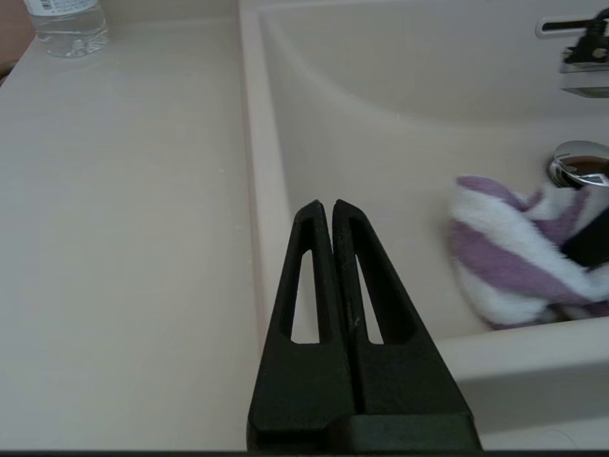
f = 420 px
How far does the surface at (565, 401) lie from the point of view of this shot? Measure in inches. Answer: 6.9 in.
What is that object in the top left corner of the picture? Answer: It is the lower part of a clear plastic bottle with a label on it.
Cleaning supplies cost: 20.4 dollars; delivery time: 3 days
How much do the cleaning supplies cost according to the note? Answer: The cleaning supplies cost 20.4 dollars.
Is the chrome drain plug @ (580, 163) less than 8.9 in away from where the picture was taken? (yes/no) Answer: No.
Of the surface at (67, 96) and the surface at (44, 437), which one is farther from the camera? Answer: The surface at (67, 96).
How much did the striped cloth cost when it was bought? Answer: The photo can't tell us what the striped cloth cost.
For this image, determine the depth of the sink basin @ (395, 112). Measure in inches. Answer: 16.5 in.
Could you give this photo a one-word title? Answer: Sink
